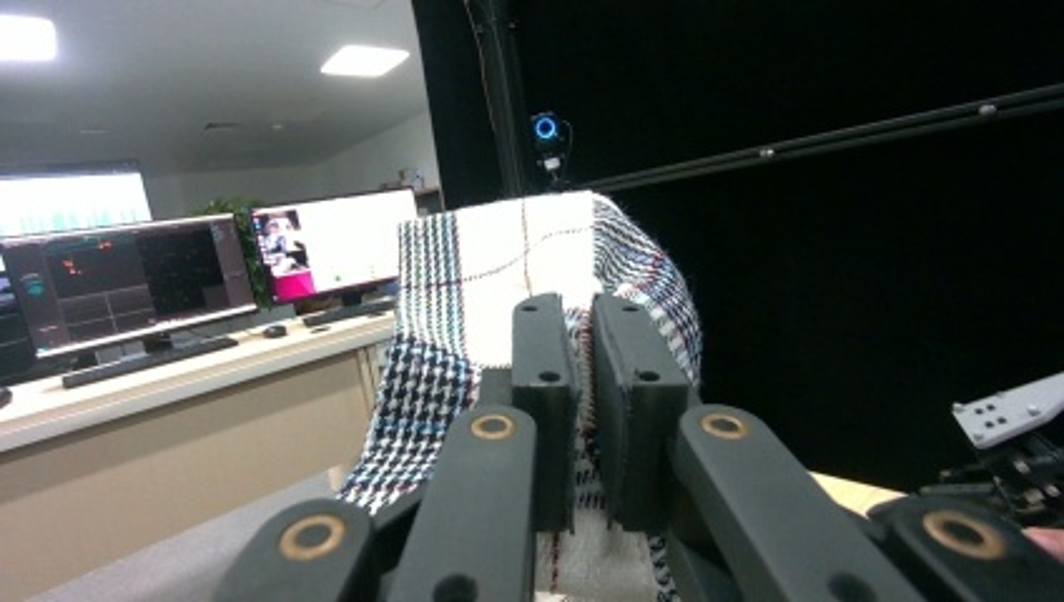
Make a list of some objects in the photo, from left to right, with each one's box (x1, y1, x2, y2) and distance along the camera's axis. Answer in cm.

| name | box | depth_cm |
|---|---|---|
| computer monitor | [0, 216, 256, 359] | 158.0 |
| computer monitor | [0, 161, 151, 236] | 381.9 |
| black keyboard | [63, 336, 238, 389] | 163.3 |
| computer monitor | [251, 188, 417, 304] | 203.9 |
| black keyboard | [304, 298, 396, 329] | 207.0 |
| ceiling light | [321, 45, 409, 78] | 446.6 |
| black curtain | [414, 0, 1064, 489] | 112.5 |

